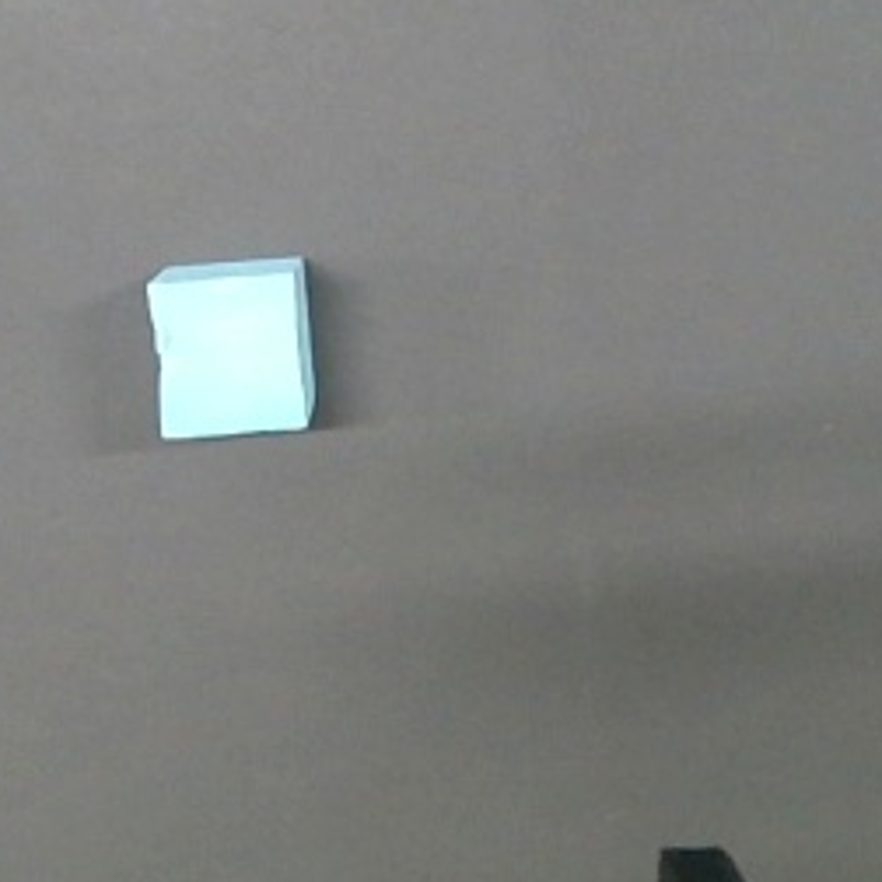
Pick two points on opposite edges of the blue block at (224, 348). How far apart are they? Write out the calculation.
Actual span ≈ 5.9 cm
Opposite edges: (160, 354), (310, 342)
Apparent span = √((310 − 160)² + (354 − 342)²) = 150 px
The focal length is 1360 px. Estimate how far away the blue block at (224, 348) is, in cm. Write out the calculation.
Depth = focal length × actual span ÷ apparent span = 1360 × 5.9 ÷ 150 = 53.5 cm
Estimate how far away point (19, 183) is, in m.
0.57
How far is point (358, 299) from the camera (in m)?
0.58
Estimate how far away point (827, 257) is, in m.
0.58
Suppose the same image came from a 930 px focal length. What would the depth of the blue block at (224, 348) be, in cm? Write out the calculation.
Depth = focal length × actual span ÷ apparent span = 930 × 5.9 ÷ 150 = 36.6 cm
